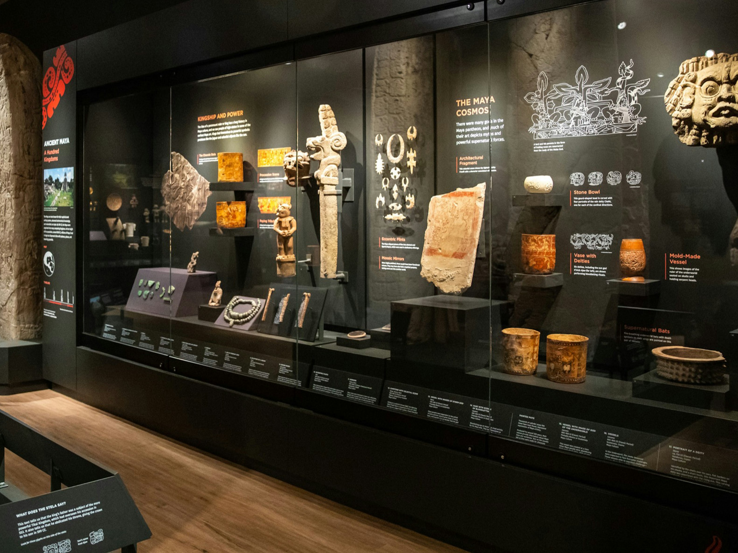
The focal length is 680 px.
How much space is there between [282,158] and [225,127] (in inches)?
24.8

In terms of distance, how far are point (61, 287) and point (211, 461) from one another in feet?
8.25

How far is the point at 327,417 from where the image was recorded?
12.0 ft

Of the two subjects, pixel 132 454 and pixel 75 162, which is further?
pixel 75 162

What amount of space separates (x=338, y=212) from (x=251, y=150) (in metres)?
0.87

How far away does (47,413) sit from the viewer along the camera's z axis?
17.6 feet

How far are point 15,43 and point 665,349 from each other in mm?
6331

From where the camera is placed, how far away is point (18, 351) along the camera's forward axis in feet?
19.9

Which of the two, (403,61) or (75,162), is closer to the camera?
(403,61)

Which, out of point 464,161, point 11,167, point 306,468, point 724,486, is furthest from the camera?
point 11,167

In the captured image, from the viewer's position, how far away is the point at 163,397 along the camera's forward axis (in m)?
4.75

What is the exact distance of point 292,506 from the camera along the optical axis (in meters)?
3.57

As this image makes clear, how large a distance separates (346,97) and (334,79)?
13 centimetres

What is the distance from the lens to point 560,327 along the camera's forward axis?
9.28 ft

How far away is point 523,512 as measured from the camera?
112 inches

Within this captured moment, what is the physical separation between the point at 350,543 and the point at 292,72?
2554 millimetres

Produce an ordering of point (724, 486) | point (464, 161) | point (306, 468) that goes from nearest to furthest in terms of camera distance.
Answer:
point (724, 486), point (464, 161), point (306, 468)

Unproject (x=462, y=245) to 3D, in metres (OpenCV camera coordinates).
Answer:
(0.43, -0.14, 3.11)

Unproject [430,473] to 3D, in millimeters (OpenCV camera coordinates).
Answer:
(290, 923, 3175)

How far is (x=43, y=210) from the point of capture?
6.11 m

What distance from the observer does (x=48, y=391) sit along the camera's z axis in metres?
6.15

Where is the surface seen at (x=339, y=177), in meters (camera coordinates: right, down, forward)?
(-0.16, -0.54, 3.73)
